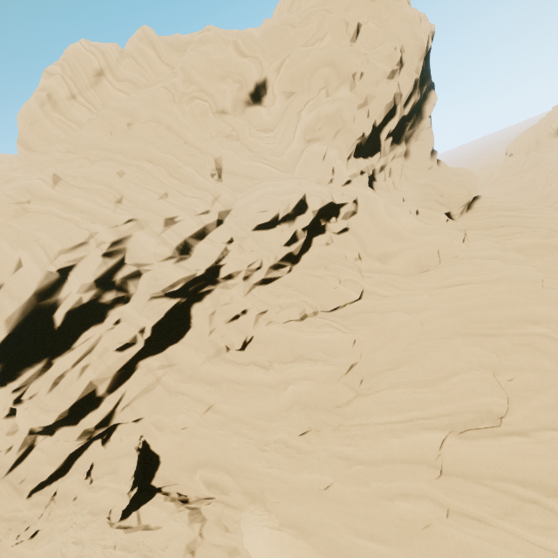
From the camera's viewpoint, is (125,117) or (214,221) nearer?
(214,221)

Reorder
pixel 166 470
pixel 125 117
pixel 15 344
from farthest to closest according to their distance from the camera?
pixel 125 117 → pixel 166 470 → pixel 15 344

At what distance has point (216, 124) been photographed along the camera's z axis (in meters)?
21.1

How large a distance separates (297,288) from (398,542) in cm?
1267

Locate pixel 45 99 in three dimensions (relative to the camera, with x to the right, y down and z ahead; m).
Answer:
(-17.63, -13.55, 21.09)

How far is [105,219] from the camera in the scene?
14.6 m

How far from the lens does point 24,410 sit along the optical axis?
583 inches

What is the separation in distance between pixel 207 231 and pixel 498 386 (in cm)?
1700

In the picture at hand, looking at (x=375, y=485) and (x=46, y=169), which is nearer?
(x=375, y=485)

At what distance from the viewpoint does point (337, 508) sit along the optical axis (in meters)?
12.3

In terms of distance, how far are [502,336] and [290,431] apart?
11662 millimetres

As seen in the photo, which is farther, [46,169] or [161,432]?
[46,169]

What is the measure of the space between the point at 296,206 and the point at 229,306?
7571 millimetres

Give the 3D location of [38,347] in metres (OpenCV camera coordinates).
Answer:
(-12.35, 3.52, 14.34)

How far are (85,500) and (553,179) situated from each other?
285 feet

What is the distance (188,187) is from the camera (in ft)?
59.8

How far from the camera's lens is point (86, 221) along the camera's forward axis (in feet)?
46.9

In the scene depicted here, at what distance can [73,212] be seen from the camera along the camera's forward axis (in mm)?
14562

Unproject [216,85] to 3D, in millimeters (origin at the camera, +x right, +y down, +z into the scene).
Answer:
(-4772, -14851, 21359)

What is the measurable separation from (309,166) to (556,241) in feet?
55.0

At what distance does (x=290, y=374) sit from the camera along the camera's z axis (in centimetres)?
1587

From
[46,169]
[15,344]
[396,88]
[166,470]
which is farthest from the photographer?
[396,88]

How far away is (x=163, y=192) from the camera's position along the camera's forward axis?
17297mm
